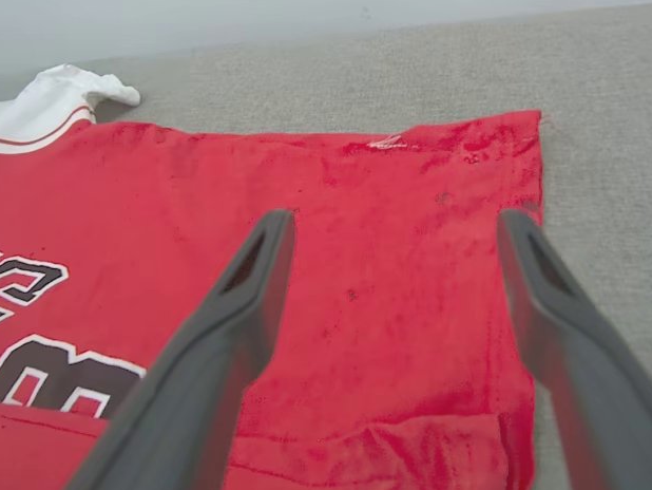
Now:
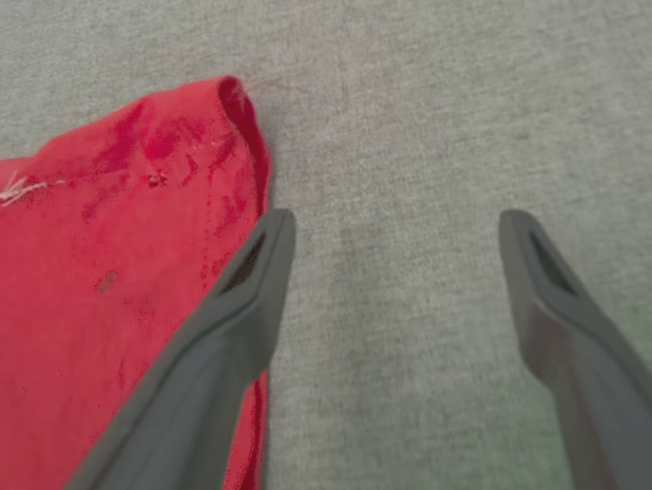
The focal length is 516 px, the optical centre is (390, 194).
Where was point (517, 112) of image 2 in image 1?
out of view
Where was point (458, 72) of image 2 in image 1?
[611, 250]
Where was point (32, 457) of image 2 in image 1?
[269, 455]
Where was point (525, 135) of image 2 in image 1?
out of view
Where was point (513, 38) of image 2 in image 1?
[650, 236]
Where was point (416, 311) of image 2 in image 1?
hidden
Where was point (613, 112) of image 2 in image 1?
out of view
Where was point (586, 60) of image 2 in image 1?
out of view
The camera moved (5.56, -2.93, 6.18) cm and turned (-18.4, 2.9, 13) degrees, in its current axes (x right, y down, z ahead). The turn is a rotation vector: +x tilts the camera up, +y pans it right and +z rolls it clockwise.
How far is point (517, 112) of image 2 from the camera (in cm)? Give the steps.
In image 1: out of view, so can't triangulate
Depth by eye ≈ 13.5 cm
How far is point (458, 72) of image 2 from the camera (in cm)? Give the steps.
In image 1: (611, 250)
Lens distortion: small
Without the rotation = (611, 250) rotated by (18.4, -2.9, -13) degrees = (575, 35)
Disparity in x = 575 − 458 = 117 px
Pixels from centre = 575 − 390 = 185 px
Depth = (focal length × move right − pixels from centre × move ahead) ÷ disparity = (516 × 5.56 − 185 × 6.18) ÷ 117 = (2868.96 − 1143.3) ÷ 117 = 1725.66 ÷ 117 = 14.7 cm
